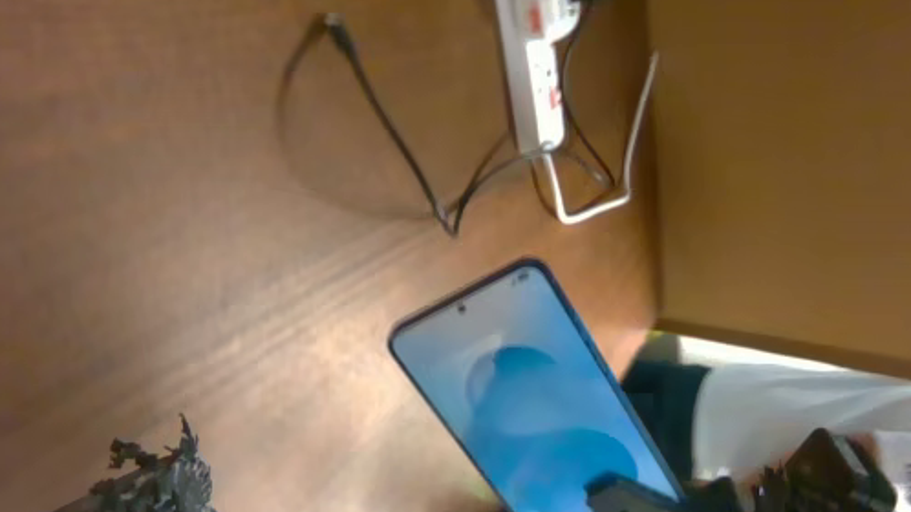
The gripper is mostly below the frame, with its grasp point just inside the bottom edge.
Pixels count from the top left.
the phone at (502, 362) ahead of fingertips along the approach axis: 147 mm
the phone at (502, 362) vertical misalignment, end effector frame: 73 mm down
